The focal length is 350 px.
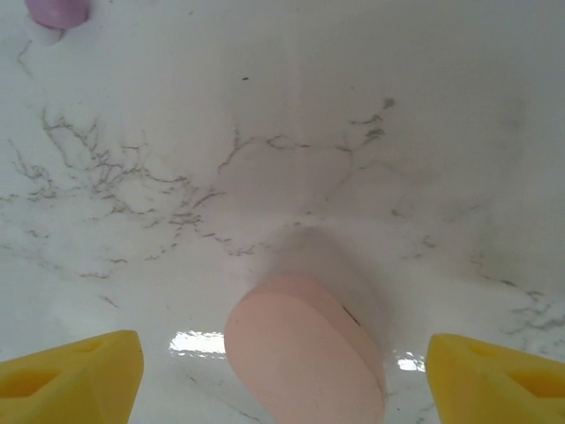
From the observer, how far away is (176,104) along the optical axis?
0.132m

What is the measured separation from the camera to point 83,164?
150 mm

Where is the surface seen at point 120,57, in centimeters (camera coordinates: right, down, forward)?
(-6.5, -6.1, 13.5)

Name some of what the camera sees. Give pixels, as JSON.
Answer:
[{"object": "peach-pink charging case", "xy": [305, 353]}]

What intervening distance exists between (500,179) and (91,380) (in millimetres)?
121

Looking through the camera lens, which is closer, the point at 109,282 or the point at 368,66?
the point at 368,66

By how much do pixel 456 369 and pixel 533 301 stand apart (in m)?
0.051

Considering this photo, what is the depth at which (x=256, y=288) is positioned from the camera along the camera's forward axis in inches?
5.07

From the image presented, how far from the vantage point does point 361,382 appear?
112 millimetres

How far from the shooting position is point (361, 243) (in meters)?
0.121

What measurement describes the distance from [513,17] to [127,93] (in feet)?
0.440

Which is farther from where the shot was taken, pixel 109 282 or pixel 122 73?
pixel 109 282

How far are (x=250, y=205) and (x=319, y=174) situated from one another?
0.094 ft

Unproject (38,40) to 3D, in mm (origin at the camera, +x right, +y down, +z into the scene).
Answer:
(-104, -73, 145)

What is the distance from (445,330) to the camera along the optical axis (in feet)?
0.387

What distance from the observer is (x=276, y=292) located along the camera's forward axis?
0.119m

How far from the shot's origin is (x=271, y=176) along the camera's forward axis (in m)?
0.126
